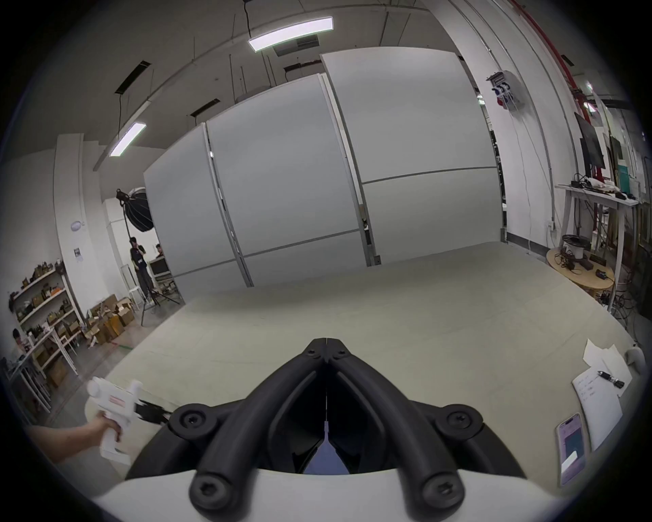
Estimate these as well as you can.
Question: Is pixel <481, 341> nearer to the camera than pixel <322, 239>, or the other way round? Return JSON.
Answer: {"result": "pixel <481, 341>"}

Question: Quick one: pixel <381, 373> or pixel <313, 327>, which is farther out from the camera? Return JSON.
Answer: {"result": "pixel <313, 327>"}

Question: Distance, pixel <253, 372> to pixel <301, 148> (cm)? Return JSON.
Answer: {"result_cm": 129.5}

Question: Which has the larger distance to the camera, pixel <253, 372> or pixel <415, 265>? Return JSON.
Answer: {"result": "pixel <415, 265>"}

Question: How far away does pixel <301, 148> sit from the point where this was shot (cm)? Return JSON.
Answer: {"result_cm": 116.7}

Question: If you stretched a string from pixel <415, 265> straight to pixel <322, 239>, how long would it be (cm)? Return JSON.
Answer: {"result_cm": 70.8}

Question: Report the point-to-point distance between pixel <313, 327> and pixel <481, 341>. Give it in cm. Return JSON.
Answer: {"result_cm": 50.5}

